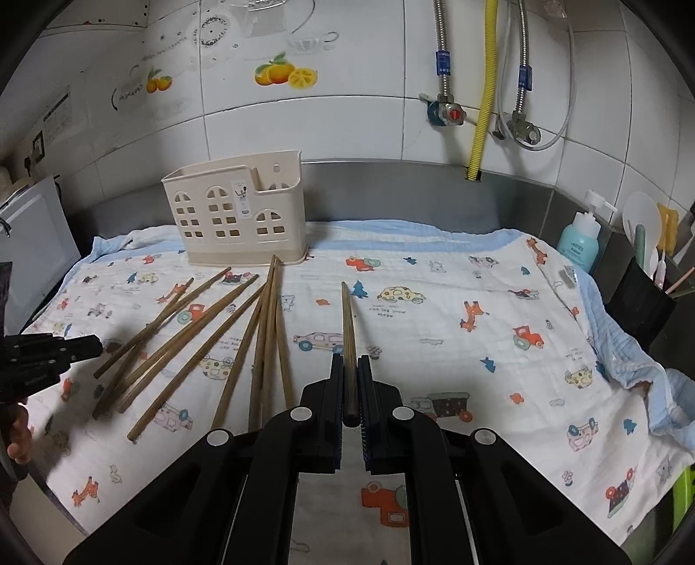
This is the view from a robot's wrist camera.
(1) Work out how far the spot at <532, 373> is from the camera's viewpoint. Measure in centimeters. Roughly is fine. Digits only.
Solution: 21
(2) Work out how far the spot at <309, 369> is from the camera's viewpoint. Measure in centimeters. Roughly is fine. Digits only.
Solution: 23
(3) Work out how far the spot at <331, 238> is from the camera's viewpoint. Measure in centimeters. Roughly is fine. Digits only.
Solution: 40
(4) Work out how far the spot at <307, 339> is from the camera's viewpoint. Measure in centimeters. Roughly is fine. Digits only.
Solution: 26
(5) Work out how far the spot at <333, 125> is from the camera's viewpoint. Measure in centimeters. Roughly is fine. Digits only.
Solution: 36
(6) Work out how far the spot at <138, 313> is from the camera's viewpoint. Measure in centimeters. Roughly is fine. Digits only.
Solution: 28
